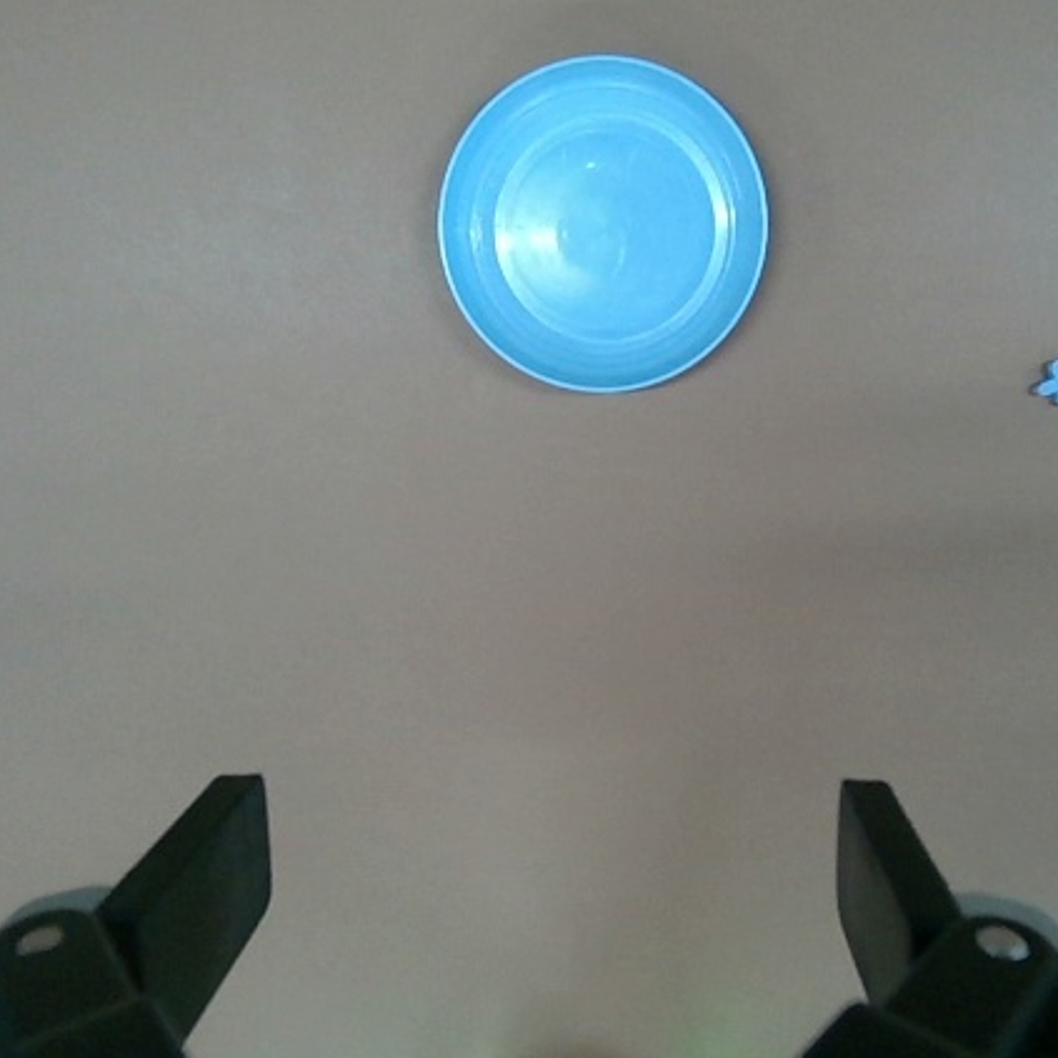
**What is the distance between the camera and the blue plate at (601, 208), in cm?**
Roughly 60.2 centimetres.

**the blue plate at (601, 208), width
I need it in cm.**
Probably around 19.7 centimetres.

